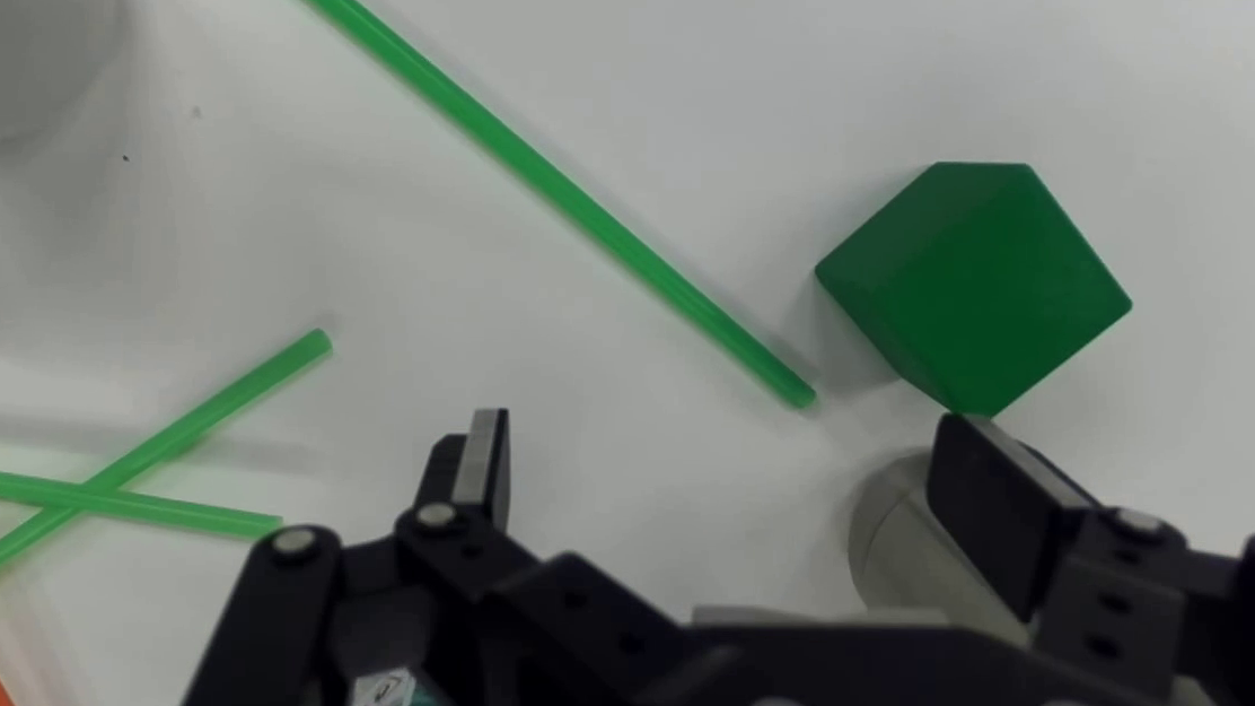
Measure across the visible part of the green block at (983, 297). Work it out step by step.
Real size ≈ 6.6 cm
Edges: (900, 193), (1045, 375)
Size in the image = sqrt((1045 - 900)^2 + (375 - 193)^2) = 233 px
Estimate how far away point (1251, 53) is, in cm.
22.8
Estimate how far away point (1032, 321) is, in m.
0.199
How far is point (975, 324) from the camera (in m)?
0.201
